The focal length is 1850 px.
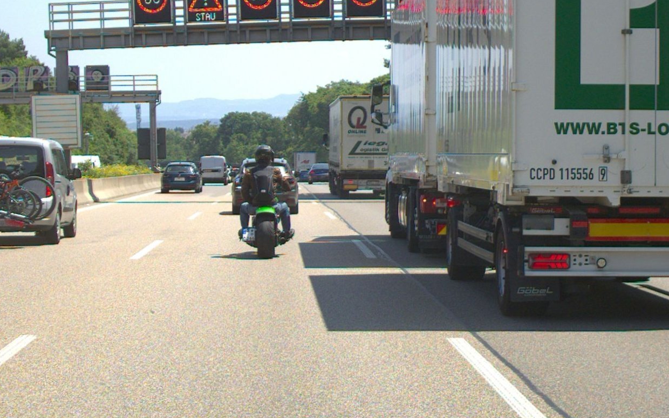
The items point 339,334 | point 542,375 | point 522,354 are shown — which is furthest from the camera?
point 339,334

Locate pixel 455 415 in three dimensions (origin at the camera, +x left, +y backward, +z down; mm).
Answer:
(-688, -10569, 1167)

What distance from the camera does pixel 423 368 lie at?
1291 cm

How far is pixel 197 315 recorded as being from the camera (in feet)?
55.0

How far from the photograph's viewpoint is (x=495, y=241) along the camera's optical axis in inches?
834

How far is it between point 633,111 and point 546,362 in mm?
3160

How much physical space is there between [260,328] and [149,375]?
11.1ft

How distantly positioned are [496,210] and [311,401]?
952cm

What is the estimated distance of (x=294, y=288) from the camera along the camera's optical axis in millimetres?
20309

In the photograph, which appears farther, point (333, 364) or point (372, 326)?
point (372, 326)

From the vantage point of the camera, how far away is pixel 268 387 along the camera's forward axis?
38.7 ft

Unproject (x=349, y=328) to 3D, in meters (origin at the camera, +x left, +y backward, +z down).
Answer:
(-0.13, -15.77, 1.01)

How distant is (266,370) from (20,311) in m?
5.21

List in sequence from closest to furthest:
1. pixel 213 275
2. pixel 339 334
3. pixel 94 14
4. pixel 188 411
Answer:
pixel 188 411
pixel 339 334
pixel 213 275
pixel 94 14

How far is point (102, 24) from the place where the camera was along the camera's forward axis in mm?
66573

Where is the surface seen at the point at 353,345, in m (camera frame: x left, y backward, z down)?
(-0.14, -14.47, 1.06)

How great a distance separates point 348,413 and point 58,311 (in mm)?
6998

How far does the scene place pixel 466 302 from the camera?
18.5 meters

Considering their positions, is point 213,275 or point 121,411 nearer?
point 121,411

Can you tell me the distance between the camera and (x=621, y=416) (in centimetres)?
1066

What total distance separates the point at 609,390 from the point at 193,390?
2.64m

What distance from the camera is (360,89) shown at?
7029 cm

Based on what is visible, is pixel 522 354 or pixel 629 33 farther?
pixel 629 33
